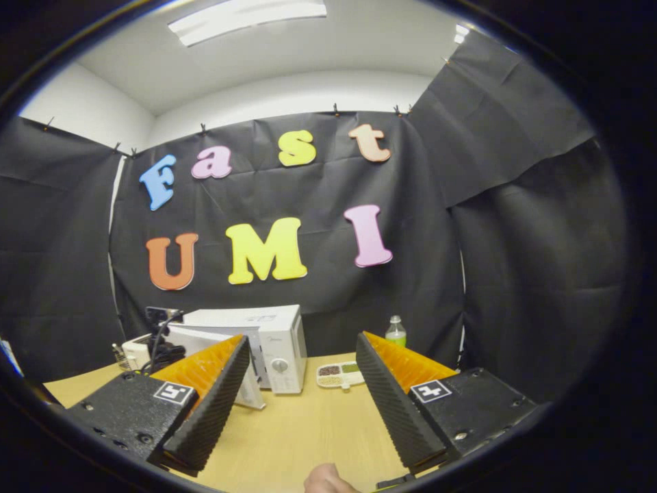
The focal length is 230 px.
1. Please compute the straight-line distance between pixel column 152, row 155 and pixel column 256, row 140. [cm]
I get 68.2 cm.
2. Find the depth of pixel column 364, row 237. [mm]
The camera is 961 mm from pixel column 364, row 237.
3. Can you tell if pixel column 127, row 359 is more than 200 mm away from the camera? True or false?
True.
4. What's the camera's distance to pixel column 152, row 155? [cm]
The camera is 89.4 cm from pixel column 152, row 155.
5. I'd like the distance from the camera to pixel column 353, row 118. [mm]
Close to 1083 mm.
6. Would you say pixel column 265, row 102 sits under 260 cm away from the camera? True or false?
True.
